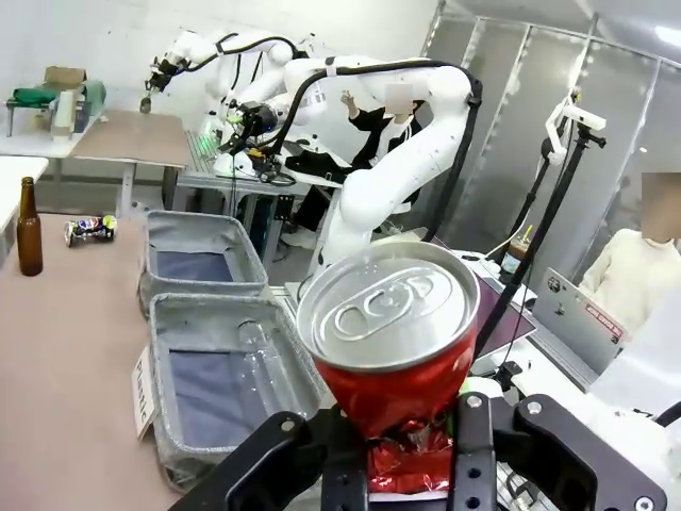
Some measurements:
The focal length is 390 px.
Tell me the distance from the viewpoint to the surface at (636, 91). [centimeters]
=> About 159.3 centimeters.
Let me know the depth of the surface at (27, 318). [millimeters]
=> About 478 millimeters.
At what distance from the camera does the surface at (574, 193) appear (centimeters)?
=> About 200.7 centimeters.
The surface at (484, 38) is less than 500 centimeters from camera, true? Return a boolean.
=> True
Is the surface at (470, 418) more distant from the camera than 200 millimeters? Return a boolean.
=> False
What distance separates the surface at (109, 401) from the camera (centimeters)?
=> About 43.6 centimeters.
